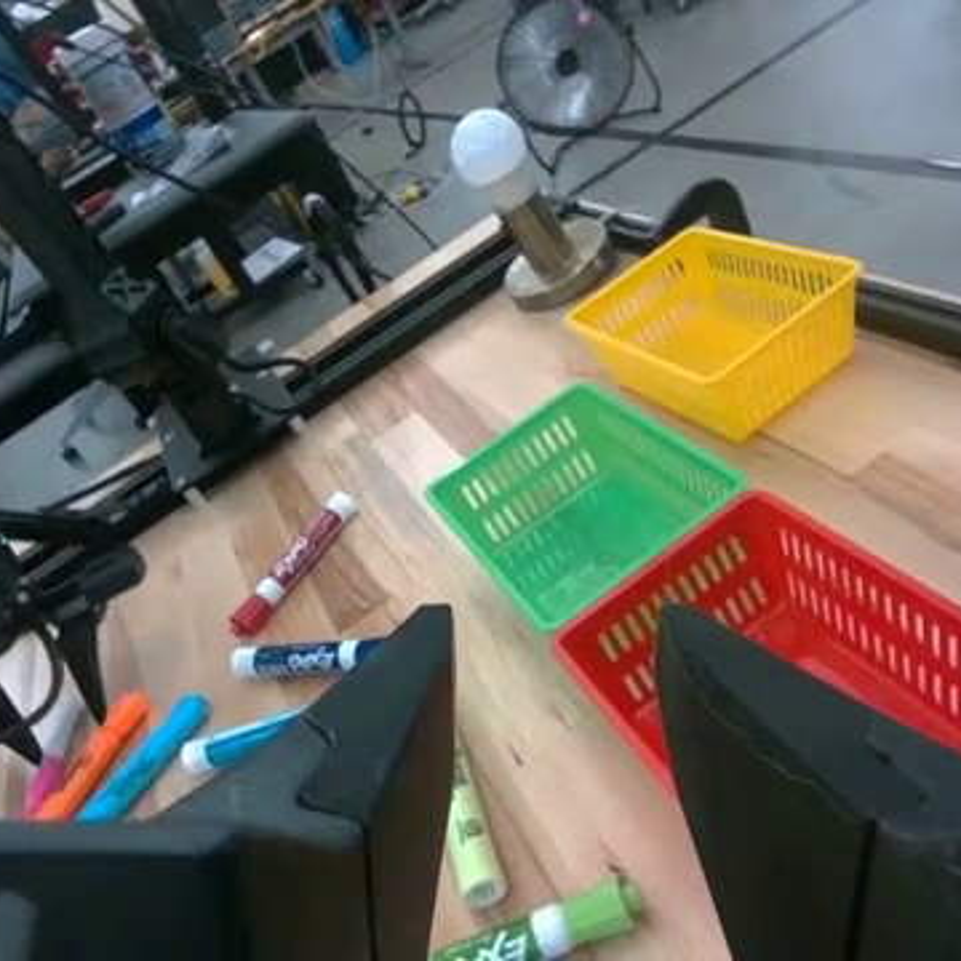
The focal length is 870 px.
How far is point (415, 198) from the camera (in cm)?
360.0
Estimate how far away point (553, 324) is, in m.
0.685
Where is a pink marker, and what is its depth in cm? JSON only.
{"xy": [318, 535], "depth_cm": 58.5}
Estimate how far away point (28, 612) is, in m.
0.493
